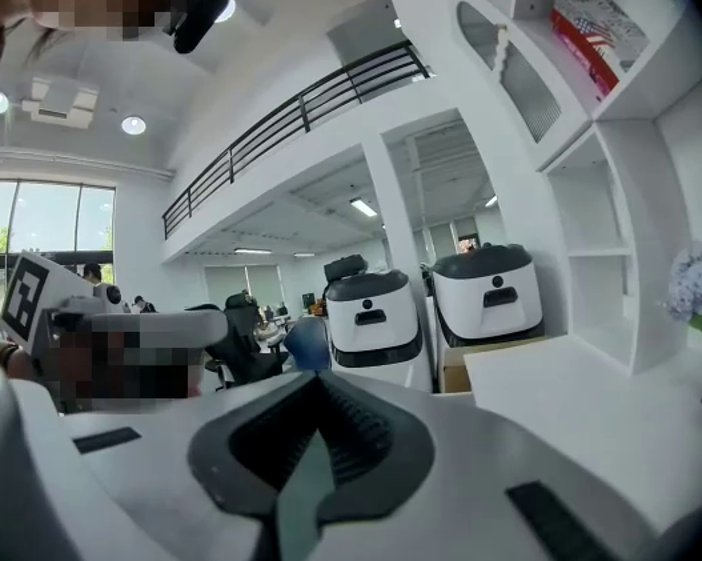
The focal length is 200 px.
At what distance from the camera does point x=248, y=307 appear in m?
The estimated depth of point x=248, y=307 from the camera is 2.20 meters.
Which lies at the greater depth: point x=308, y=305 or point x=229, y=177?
Of point x=308, y=305 and point x=229, y=177, the one sitting further away is point x=308, y=305.
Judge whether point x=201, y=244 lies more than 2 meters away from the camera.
Yes
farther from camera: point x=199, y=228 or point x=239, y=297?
From the camera's viewpoint, the farther of point x=199, y=228 and point x=239, y=297 is point x=199, y=228.
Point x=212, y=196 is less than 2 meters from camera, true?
No
